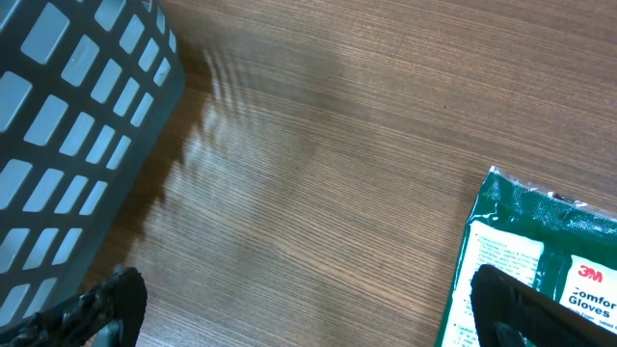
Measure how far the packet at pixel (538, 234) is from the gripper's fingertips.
222mm.
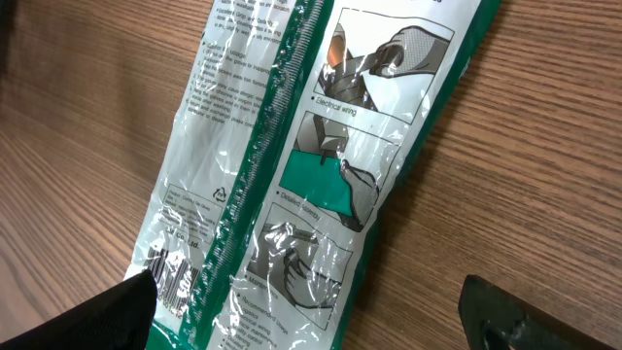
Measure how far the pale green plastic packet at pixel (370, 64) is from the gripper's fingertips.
92mm.
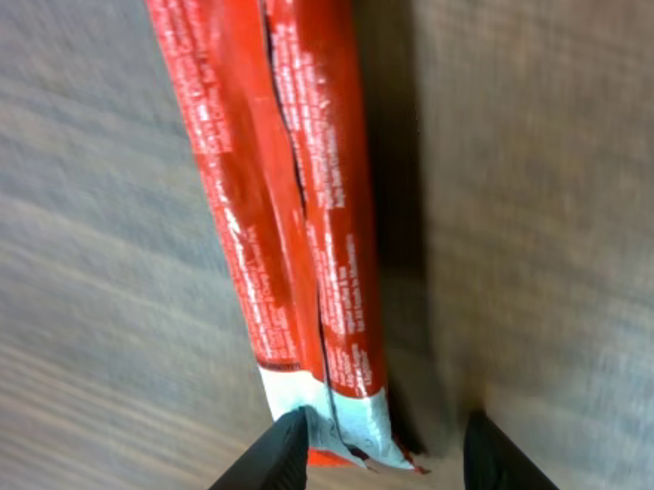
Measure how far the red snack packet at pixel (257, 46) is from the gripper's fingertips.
72mm.
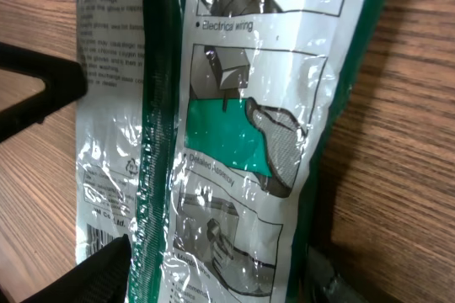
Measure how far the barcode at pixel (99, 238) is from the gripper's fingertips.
84mm.
